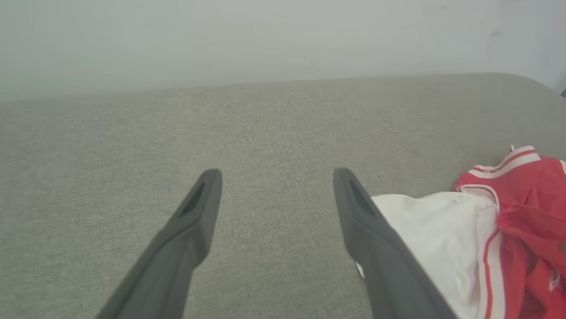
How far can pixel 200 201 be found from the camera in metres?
0.085

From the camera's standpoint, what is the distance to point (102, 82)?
499 mm

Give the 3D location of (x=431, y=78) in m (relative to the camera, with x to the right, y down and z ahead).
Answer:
(0.267, -0.146, 0.498)

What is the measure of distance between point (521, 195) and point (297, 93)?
0.286 meters

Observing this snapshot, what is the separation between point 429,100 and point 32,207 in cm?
50.0

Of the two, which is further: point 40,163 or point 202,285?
point 40,163

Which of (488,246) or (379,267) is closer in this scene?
(379,267)

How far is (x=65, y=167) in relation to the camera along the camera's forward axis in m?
0.272

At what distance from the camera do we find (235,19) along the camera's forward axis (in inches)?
19.19

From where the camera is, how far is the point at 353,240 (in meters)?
0.081

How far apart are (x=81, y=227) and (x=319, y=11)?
1.625 feet

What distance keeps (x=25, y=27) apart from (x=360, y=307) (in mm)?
581

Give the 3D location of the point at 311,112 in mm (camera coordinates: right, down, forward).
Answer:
(38, -63, 375)

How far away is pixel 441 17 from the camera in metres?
0.594

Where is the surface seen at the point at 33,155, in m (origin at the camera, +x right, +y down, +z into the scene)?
(-0.253, -0.004, 0.281)

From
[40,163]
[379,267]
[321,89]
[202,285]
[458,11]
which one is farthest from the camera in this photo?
[458,11]

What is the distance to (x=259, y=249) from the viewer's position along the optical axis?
0.762 ft

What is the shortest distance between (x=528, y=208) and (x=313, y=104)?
26.0cm

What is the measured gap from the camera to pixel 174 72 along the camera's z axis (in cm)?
52.4

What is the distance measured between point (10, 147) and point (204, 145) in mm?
201

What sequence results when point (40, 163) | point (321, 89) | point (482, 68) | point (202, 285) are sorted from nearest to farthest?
1. point (202, 285)
2. point (40, 163)
3. point (321, 89)
4. point (482, 68)

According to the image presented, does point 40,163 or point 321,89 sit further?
point 321,89

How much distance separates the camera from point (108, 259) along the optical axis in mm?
216
